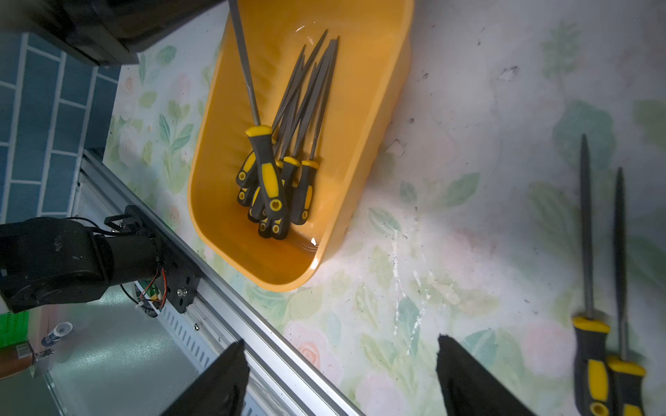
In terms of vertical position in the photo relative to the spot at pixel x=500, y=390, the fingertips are further up.
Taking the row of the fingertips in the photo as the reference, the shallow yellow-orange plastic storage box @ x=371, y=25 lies above it.
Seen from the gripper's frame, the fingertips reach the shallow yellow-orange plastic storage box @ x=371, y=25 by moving 1.3 in to the right, 5.4 in up and 8.0 in forward.
